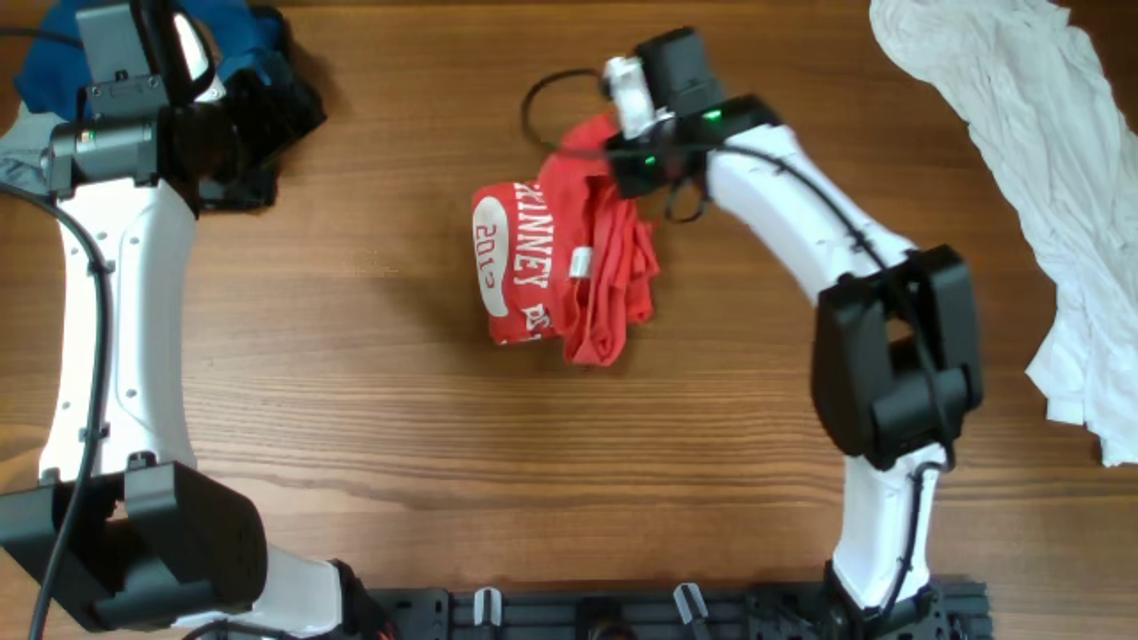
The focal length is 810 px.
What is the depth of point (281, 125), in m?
0.655
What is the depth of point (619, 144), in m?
0.809
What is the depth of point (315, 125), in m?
0.673
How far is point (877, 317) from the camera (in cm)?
49.2
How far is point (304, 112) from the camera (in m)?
0.671
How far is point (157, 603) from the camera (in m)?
0.447
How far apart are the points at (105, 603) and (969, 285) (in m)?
0.533
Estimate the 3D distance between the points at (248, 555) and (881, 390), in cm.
39.4
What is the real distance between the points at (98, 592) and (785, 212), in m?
0.478
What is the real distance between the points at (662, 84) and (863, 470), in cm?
36.8
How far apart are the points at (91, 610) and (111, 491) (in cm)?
7.1
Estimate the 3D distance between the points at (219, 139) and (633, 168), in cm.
38.9
